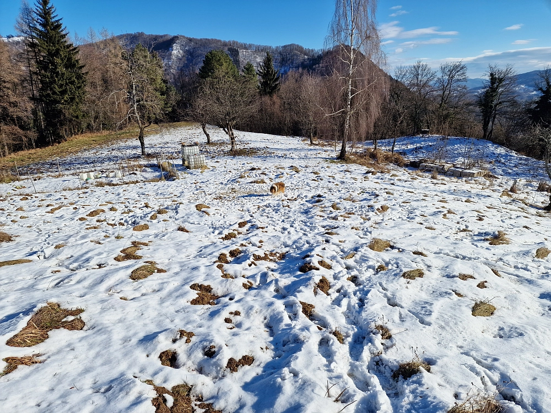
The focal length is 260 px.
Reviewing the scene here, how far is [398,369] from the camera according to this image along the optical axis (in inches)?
120

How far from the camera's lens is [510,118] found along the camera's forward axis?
27984 mm

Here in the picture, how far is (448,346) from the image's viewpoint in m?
3.38

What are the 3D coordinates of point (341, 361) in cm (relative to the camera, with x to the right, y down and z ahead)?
(81, 188, 317)

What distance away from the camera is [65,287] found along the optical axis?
4.33 metres

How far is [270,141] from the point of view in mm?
25906

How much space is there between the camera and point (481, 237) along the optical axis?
6.75 metres

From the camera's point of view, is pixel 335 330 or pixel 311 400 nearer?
pixel 311 400

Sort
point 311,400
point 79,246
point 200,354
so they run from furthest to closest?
point 79,246, point 200,354, point 311,400

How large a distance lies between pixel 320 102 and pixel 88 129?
28875 mm

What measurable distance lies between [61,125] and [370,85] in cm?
3285

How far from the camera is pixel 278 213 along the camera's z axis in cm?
848

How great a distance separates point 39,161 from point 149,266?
2296cm

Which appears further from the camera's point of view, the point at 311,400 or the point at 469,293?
the point at 469,293

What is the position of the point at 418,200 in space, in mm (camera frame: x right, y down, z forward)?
(5256, -213, 9594)

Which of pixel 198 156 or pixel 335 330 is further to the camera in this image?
pixel 198 156

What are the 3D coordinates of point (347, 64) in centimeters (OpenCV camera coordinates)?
(422, -830, 1521)

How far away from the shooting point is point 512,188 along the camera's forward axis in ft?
41.3

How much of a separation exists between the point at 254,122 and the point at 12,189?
30595 millimetres

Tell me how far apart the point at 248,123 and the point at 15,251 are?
1393 inches

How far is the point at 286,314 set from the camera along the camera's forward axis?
3.92 metres

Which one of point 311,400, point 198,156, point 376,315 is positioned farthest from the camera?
point 198,156

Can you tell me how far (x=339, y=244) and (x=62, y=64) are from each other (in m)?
35.1
